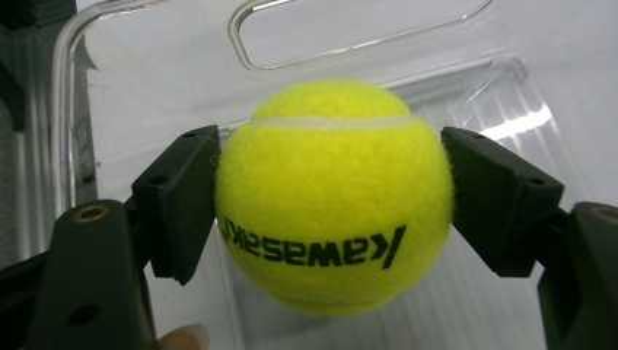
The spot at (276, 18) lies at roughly 0.167 metres from the camera.
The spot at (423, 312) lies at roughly 0.123 metres from the camera.
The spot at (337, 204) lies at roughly 0.072 metres from the camera.
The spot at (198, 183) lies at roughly 0.089 metres from the camera.
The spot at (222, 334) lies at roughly 0.131 metres from the camera.
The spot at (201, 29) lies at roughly 0.167 metres from the camera.
